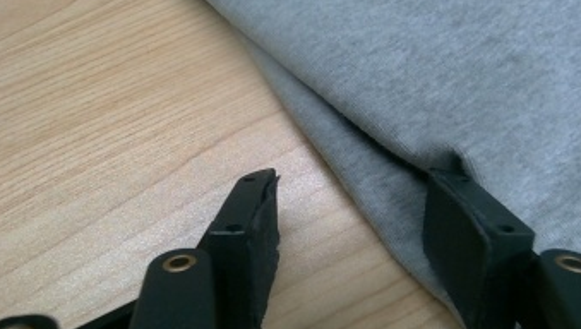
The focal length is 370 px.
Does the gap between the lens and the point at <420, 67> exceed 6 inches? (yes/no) No
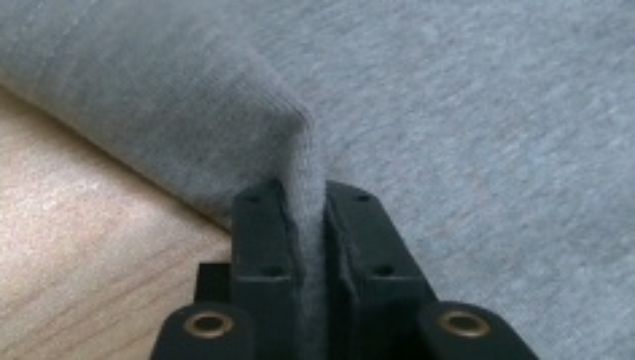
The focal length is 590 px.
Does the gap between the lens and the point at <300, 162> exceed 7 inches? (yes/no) No
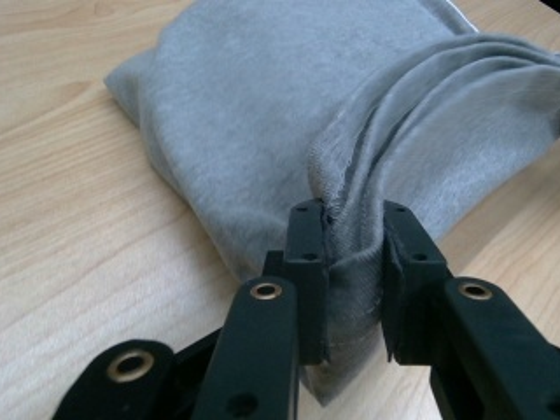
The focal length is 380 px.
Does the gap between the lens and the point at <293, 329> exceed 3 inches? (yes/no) No
